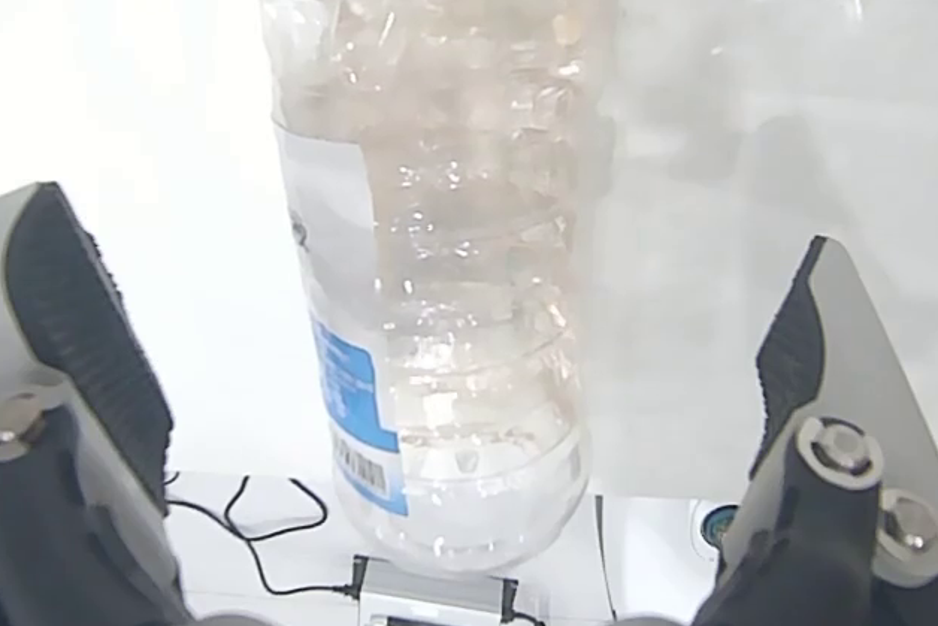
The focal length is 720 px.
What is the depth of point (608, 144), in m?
0.18
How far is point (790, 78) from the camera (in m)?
0.17
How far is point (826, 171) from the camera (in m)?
0.18
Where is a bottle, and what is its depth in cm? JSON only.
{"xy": [432, 36], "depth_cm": 16.9}
